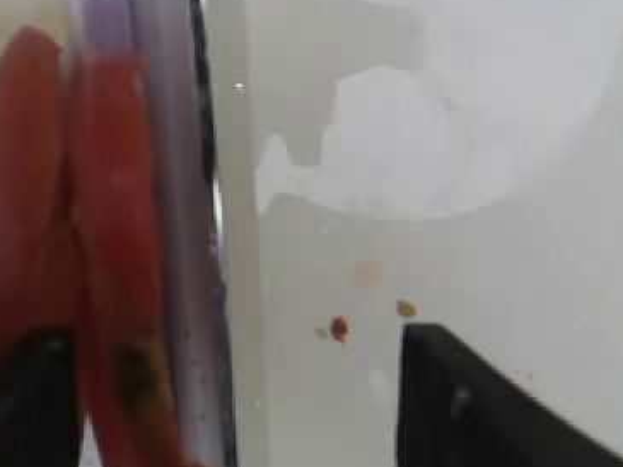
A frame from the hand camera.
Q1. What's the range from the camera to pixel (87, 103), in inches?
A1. 4.5 inches, roughly.

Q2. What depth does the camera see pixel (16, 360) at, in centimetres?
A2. About 10.2 centimetres.

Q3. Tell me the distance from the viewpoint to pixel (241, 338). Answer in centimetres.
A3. Depth: 18.5 centimetres.

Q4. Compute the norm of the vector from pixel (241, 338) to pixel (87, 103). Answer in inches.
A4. It comes to 3.3 inches.

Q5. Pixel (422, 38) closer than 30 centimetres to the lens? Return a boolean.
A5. true

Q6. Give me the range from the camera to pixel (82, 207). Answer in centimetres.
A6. It's about 11.6 centimetres away.

